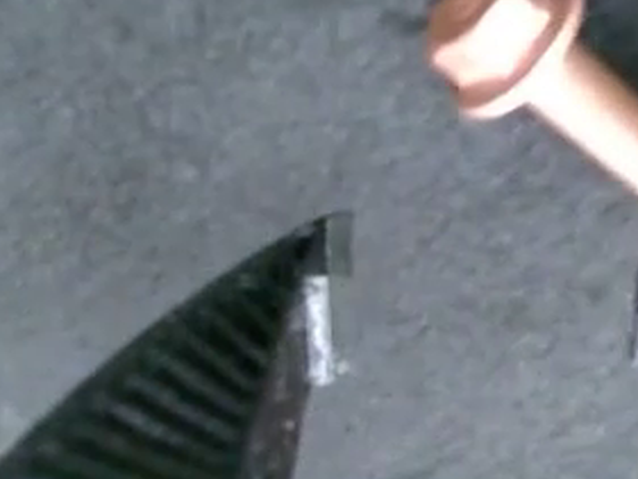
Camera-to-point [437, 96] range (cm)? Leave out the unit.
13.2
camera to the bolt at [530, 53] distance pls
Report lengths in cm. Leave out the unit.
11.5
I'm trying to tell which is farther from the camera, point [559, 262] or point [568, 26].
point [559, 262]
